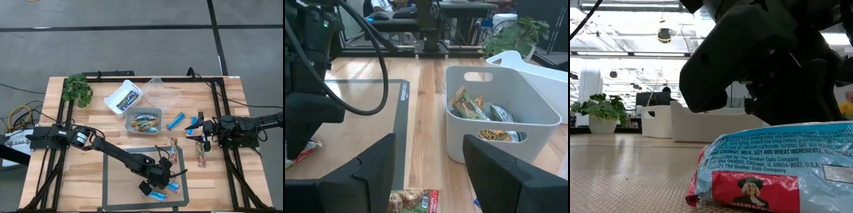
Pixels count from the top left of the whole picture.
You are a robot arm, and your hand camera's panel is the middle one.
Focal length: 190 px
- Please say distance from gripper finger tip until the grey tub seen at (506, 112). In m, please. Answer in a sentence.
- The grey tub seen at (506, 112) sits 0.289 meters from the gripper's fingertips.
